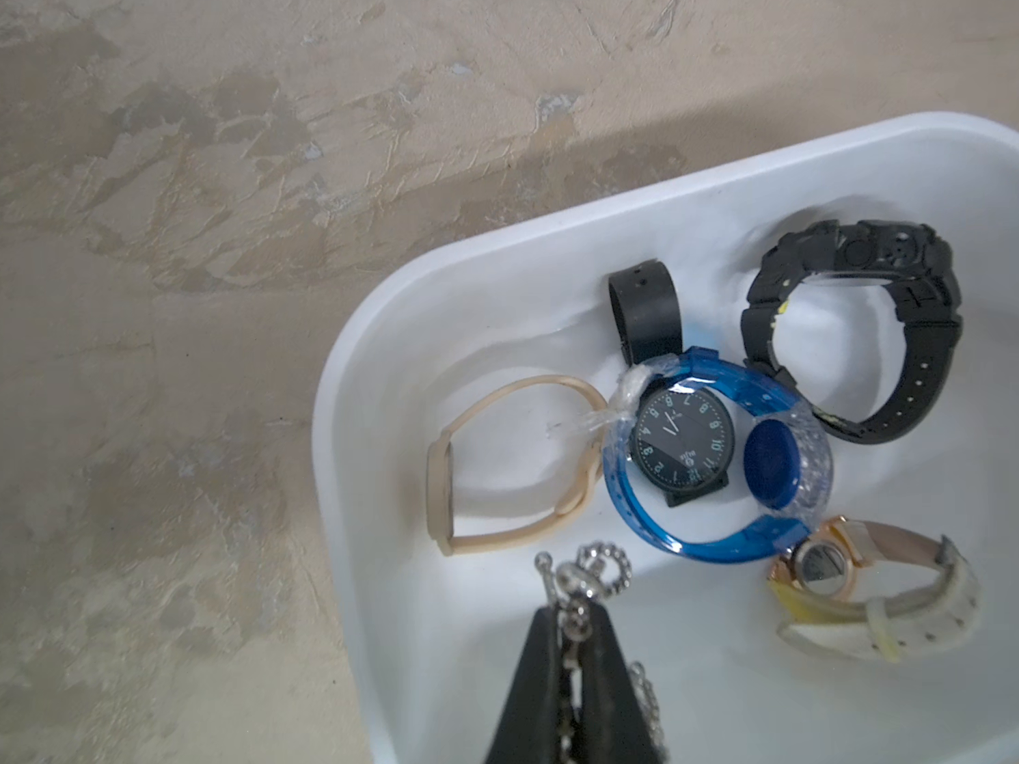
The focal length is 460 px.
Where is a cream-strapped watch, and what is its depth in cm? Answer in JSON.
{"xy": [924, 621], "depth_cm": 12.5}
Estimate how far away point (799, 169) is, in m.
0.143
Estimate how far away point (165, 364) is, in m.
0.187
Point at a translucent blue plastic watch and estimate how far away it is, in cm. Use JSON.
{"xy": [787, 447], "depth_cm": 15.9}
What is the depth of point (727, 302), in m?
0.197
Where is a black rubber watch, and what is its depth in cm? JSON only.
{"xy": [892, 251], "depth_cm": 15.0}
